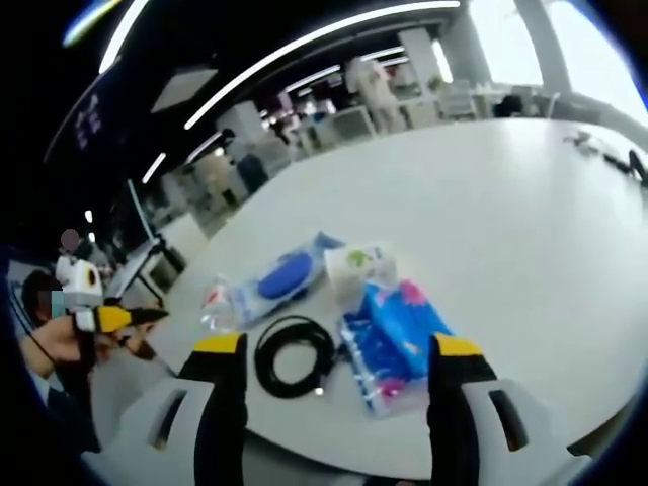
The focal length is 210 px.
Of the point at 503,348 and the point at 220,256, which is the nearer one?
the point at 503,348

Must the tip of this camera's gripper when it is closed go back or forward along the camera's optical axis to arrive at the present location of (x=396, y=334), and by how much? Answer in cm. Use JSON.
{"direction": "forward", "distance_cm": 5.6}

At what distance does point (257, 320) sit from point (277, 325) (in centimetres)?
4.5

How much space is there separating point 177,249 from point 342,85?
3.125 metres

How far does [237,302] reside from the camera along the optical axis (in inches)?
13.26

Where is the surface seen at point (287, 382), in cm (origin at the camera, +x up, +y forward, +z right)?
(-16.4, 21.1, -5.6)

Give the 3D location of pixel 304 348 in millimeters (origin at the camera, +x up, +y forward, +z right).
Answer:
(-132, 244, -38)

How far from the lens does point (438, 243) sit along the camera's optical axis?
11.72 inches

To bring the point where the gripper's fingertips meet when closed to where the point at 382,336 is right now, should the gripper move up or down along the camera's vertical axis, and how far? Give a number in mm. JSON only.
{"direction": "down", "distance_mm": 40}

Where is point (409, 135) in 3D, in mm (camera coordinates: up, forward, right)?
(494, 855, 341)

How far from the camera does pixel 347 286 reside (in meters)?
0.249

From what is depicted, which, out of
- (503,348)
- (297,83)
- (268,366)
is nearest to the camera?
(503,348)

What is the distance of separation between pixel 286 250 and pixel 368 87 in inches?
97.67

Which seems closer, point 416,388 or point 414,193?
point 416,388

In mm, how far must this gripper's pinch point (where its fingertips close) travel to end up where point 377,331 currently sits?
98

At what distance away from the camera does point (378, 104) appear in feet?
7.083

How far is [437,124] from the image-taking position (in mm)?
2459

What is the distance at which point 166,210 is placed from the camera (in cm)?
401.7

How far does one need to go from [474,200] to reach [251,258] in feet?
1.630

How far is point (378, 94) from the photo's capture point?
81.81 inches

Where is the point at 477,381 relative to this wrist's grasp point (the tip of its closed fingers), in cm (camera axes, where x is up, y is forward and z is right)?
(0.5, -7.4, 4.1)

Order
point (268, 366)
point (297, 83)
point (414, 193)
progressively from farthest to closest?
point (297, 83) > point (414, 193) > point (268, 366)

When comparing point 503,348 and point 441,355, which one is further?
point 503,348

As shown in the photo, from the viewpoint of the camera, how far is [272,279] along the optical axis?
36.9 cm

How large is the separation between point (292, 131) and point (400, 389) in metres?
3.556

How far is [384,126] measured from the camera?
7.716ft

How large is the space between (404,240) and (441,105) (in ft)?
10.032
